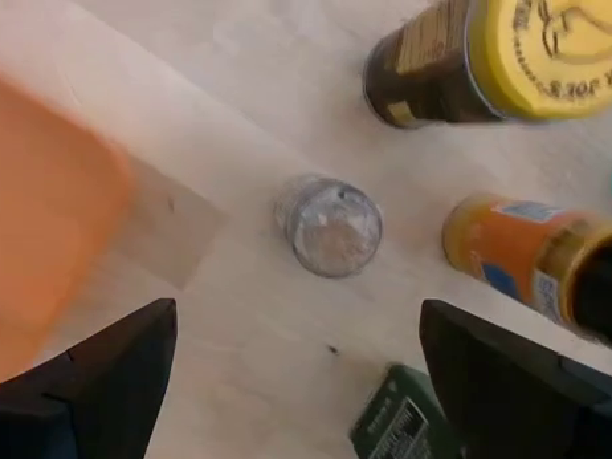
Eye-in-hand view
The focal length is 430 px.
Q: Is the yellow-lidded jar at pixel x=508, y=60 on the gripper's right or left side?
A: right
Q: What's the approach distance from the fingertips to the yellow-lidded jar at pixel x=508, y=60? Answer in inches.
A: 1.1
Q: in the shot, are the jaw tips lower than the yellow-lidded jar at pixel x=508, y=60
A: yes
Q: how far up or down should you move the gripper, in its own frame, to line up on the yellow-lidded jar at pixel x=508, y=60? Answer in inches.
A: up 2.4
